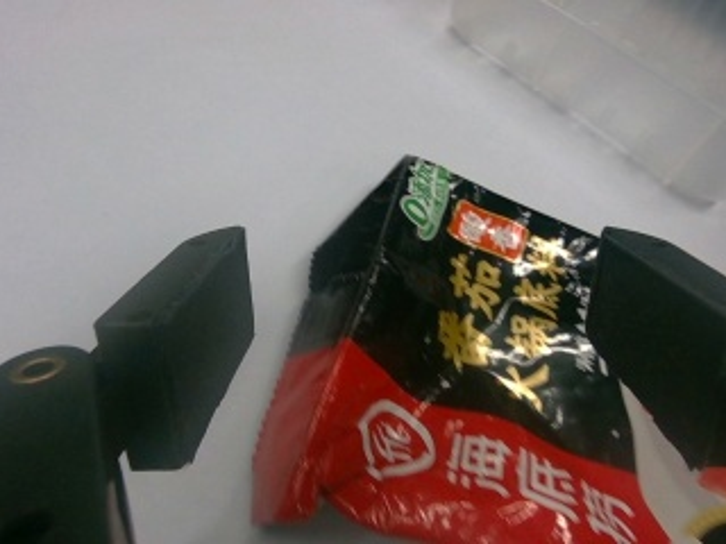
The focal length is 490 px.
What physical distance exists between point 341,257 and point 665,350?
12.0cm

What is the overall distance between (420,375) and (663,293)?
95 mm

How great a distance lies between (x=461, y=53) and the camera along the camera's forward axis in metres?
0.33

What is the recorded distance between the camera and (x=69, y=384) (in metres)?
0.07

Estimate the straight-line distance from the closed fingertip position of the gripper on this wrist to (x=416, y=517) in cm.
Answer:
7.3

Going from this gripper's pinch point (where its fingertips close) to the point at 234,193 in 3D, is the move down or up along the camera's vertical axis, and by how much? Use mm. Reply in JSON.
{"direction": "up", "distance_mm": 30}

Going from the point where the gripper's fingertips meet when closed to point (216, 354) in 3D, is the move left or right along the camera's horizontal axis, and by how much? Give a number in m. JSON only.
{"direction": "left", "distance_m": 0.037}

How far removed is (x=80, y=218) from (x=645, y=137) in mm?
287

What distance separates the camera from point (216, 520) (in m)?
0.14

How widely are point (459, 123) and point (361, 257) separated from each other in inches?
5.70

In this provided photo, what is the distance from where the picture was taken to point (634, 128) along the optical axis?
0.899 feet

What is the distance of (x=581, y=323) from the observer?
18.2cm

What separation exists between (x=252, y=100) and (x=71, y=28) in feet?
0.34

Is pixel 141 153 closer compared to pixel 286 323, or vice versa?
pixel 286 323

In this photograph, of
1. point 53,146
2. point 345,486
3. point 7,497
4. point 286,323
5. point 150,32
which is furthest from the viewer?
point 150,32

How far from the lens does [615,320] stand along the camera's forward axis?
9.3 cm

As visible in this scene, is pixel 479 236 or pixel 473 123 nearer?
pixel 479 236

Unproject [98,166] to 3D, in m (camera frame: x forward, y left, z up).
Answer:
(0.213, 0.111, 0.044)

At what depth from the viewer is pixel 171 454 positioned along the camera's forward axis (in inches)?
3.04

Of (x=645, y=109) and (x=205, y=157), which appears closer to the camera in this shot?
(x=205, y=157)

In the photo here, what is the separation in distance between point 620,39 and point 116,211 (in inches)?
14.56

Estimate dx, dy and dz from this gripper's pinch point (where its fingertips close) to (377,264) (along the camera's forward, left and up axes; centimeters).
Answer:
(6.0, 0.6, -0.2)

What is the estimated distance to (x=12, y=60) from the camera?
242mm

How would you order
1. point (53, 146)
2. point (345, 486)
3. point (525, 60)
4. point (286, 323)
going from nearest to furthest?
point (345, 486) → point (286, 323) → point (53, 146) → point (525, 60)

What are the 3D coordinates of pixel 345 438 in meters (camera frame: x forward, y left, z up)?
(0.137, 0.005, -0.046)

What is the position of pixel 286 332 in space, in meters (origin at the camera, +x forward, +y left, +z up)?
(0.184, 0.028, -0.022)

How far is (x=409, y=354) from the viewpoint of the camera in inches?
6.38
